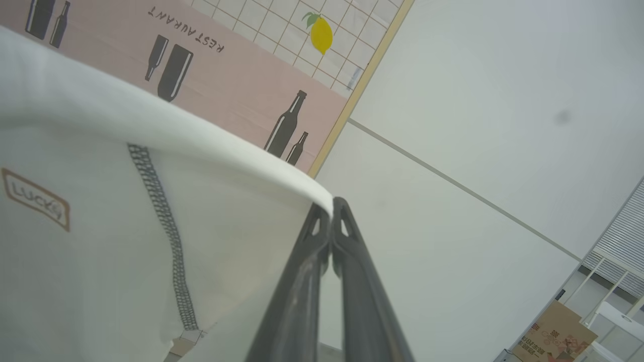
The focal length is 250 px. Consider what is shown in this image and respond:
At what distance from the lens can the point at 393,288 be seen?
3.150 ft

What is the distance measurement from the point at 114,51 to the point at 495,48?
40.97 inches

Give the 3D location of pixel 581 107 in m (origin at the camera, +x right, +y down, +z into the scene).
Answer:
(0.905, -0.252, 0.834)

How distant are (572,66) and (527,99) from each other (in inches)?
7.62

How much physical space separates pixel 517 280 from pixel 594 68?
32.12 inches

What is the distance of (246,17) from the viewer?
531 millimetres

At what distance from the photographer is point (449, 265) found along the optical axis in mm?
957

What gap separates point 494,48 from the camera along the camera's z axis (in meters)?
0.762

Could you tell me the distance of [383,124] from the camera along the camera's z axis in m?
0.801

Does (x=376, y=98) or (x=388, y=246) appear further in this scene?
(x=388, y=246)

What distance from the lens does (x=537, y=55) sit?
0.779m

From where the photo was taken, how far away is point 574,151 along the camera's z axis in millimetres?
871

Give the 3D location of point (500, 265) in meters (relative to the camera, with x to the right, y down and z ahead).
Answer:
(0.706, 0.344, 0.974)

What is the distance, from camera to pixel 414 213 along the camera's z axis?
2.930ft

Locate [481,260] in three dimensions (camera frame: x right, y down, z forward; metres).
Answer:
(0.621, 0.316, 0.960)

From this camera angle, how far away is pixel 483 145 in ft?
2.762

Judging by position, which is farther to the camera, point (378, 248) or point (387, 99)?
point (378, 248)

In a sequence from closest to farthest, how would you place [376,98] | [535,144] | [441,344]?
[376,98]
[535,144]
[441,344]

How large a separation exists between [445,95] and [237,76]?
0.626m

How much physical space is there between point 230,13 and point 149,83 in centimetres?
24.3

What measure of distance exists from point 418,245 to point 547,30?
32.55 inches

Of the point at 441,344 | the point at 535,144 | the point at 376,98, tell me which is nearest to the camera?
the point at 376,98

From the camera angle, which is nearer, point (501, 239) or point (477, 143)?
point (477, 143)
